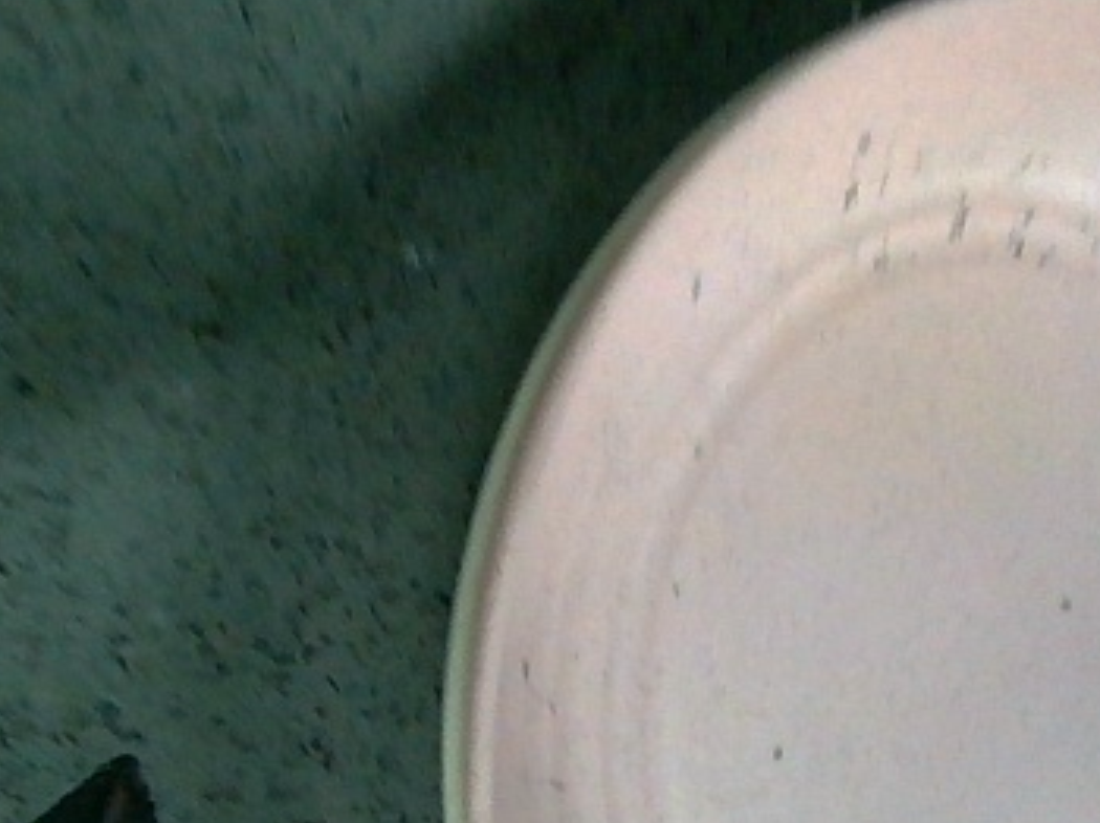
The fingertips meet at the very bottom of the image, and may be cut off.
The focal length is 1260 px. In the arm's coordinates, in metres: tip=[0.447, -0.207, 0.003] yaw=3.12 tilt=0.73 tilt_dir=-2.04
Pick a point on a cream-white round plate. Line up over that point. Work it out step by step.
Cream-white round plate: at (473, 698)
Where the gripper would land: (440, 749)
Gap right in the image ≈ 0.004 m
Gap up in the image ≈ 0.007 m
Image right, in the arm's axes = (cos(yaw), sin(yaw)) = (cos(3.12), sin(3.12)) = (-1.000, 0.022)
Image up, in the arm's axes = (-sin(yaw), cos(yaw)) = (-0.022, -1.000)
Move = gap right * image right + gap up * image up = 0.004 * (-1.000, 0.022) + 0.007 * (-0.022, -1.000) = (-0.004, -0.007) m
Target = tip + move = (0.447, -0.207) + (-0.004, -0.007) = (0.443, -0.214) m
Length of the move = sqrt((-0.004)^2 + (-0.007)^2) = 0.008 m
Lined up already (within 0.02 m)? 0.008 < 0.02, so yes
